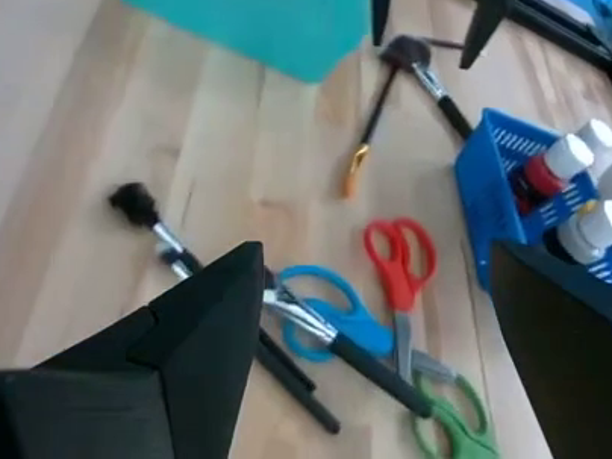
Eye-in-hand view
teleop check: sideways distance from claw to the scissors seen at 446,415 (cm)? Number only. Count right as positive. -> +5.0
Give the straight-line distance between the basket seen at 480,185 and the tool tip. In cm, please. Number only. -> 30.0
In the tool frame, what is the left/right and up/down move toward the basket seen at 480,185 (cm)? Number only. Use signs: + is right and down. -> [+9.8, +8.3]
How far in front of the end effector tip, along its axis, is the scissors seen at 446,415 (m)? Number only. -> 0.129
